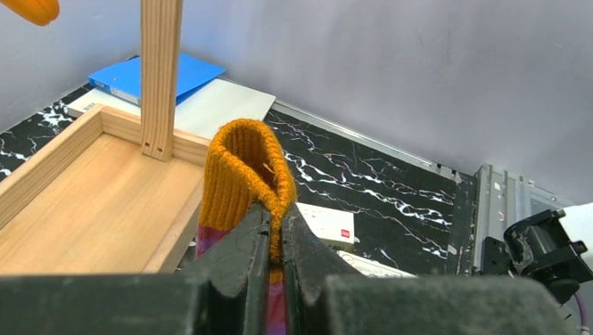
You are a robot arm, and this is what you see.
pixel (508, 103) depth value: 663 millimetres
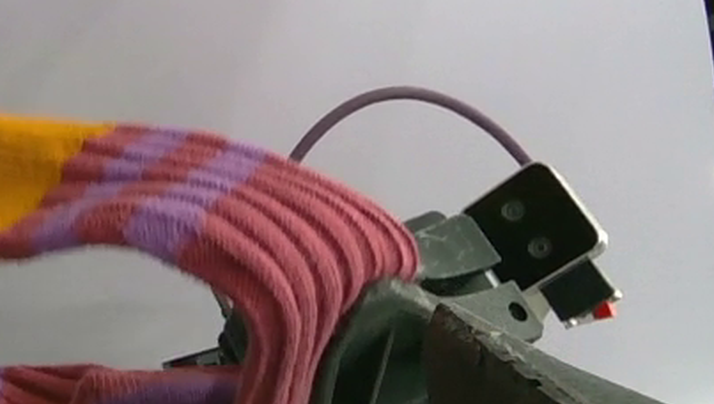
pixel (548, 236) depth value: 316 millimetres
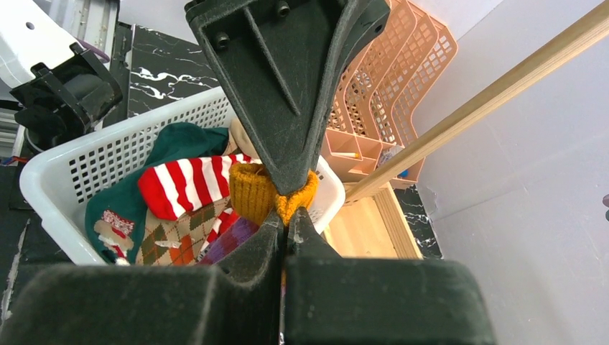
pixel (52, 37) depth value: 305 millimetres
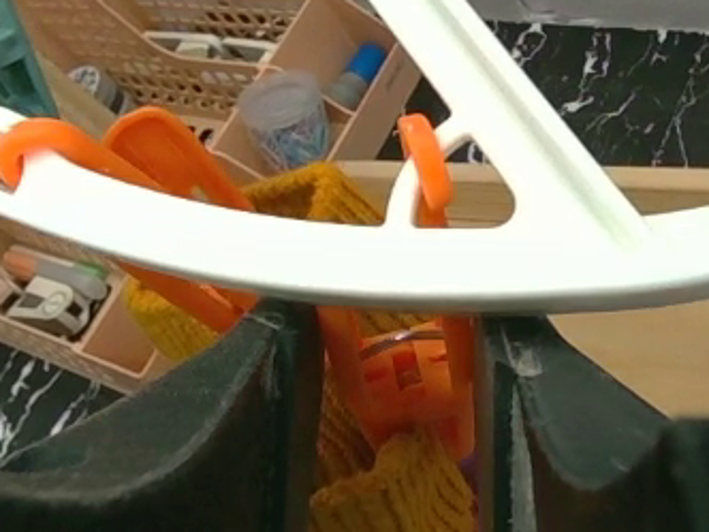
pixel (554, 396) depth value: 89 millimetres
